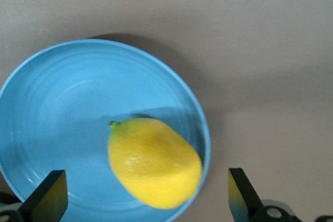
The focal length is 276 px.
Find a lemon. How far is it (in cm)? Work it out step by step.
Position in the image: (154, 163)
Endpoints: (113, 122), (189, 198)
Apparent size = √((189 − 113)² + (198 − 122)²) = 107 px
Physical size ≈ 8.7 cm
Depth = focal length × physical size ÷ apparent size = 276 × 8.7 ÷ 107 = 22.4 cm
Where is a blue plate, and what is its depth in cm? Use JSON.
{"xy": [58, 115], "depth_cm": 25.9}
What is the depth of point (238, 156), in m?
0.27
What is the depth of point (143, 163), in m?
0.20
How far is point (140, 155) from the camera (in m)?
0.21
